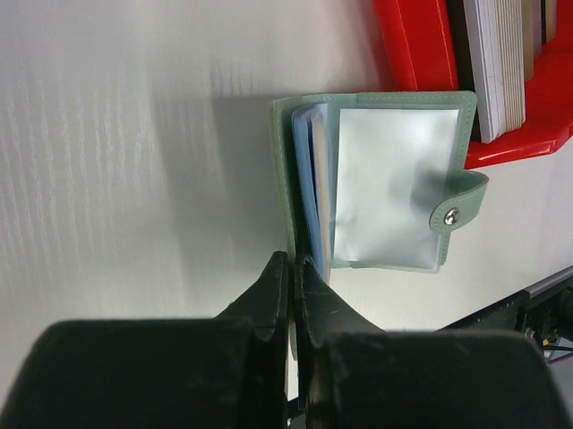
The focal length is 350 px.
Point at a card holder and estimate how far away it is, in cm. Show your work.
Position in the image: (390, 174)
Opposite edges: (373, 93), (389, 267)
Span in pixels = √((389 − 373)² + (267 − 93)²) = 175 px
True span ≈ 8.8 cm
Depth = focal length × true span / span in pixels = 350 × 8.8 / 175 = 17.6 cm
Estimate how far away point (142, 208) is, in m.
0.151
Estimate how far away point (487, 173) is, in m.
0.289
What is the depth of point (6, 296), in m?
0.133
